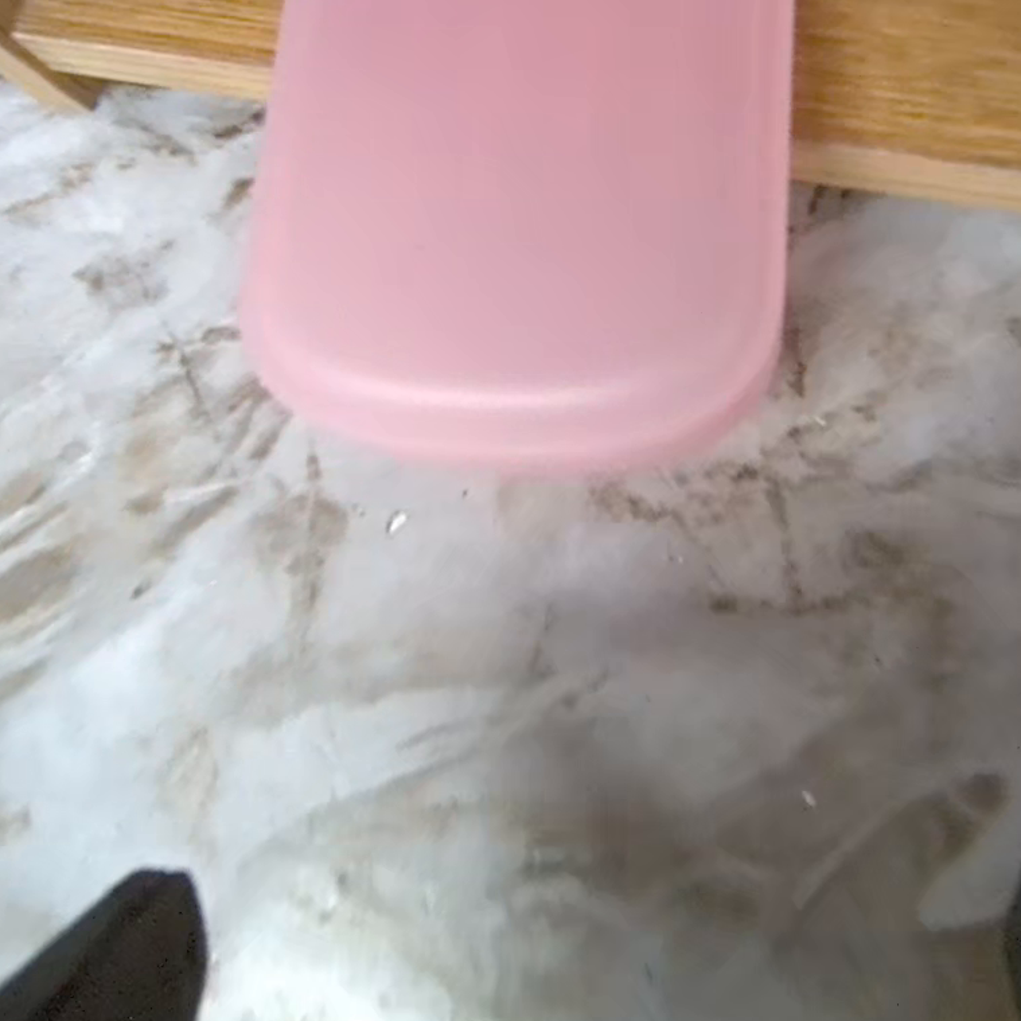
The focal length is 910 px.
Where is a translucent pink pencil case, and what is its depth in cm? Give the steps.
Pixel: (526, 143)
Edges: (284, 6), (791, 42)
Span in the image = √((791 − 284)² + (42 − 6)²) = 508 px
Physical span ≈ 7.1 cm
Distance from the camera = focal length × physical span ÷ span in the image = 910 × 7.1 ÷ 508 = 12.7 cm
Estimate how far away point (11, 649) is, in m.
0.16
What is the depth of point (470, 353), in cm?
11.6
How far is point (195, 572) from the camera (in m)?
0.16
